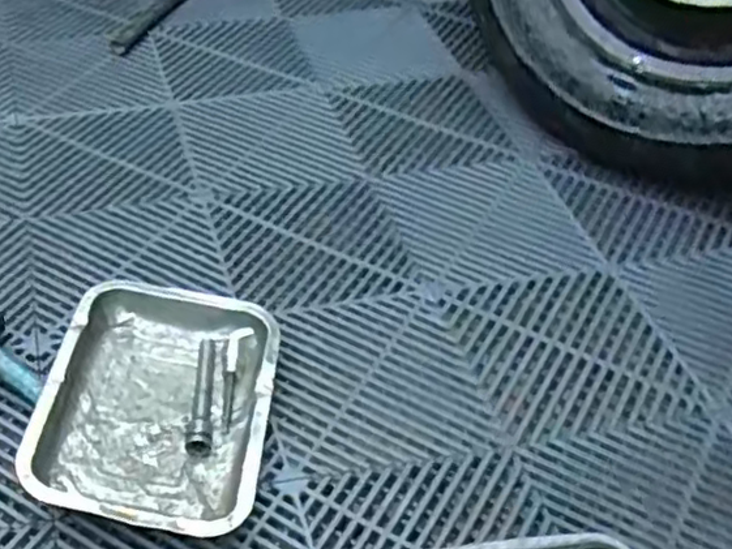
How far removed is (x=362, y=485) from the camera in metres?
0.69

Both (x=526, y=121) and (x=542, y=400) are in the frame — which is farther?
(x=526, y=121)

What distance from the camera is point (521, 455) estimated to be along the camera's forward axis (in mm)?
742

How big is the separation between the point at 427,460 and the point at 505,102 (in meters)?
0.60

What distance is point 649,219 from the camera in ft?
3.35

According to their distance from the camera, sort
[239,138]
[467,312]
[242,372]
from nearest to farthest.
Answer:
[242,372]
[467,312]
[239,138]

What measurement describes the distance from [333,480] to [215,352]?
165 millimetres

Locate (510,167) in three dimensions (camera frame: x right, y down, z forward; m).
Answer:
(0.163, -0.120, 1.067)

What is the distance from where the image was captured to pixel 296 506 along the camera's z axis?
66.6cm

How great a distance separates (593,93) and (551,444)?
0.44 metres

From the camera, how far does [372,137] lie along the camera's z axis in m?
1.09

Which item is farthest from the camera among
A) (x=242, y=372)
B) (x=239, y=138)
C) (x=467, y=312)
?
(x=239, y=138)

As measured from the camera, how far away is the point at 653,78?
3.314 ft

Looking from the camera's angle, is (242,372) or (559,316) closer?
(242,372)

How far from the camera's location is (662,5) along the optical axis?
3.297 ft

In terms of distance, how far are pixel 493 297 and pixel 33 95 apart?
0.64 meters

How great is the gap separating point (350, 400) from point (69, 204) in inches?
15.54

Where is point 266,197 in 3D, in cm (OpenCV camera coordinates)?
(-11.5, -8.6, 96.5)

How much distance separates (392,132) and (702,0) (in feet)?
1.11

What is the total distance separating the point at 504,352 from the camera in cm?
84.1

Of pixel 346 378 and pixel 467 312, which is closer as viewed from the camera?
pixel 346 378

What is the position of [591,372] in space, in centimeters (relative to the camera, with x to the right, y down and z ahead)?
(20.7, 9.6, 83.6)

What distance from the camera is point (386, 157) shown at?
1059 mm
